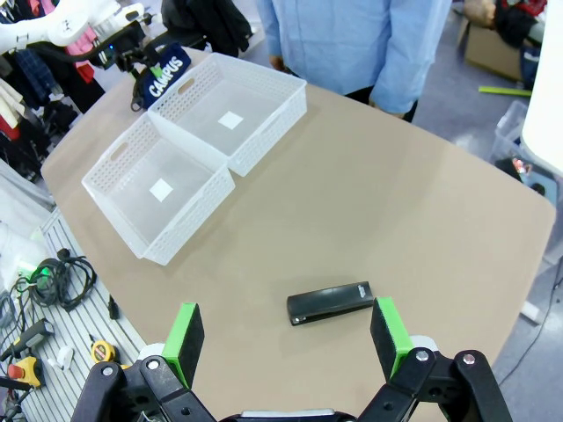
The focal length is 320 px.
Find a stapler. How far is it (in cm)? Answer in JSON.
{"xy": [330, 301], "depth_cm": 40.3}
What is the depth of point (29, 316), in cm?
70.7
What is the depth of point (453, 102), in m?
1.689
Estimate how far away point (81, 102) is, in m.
1.668
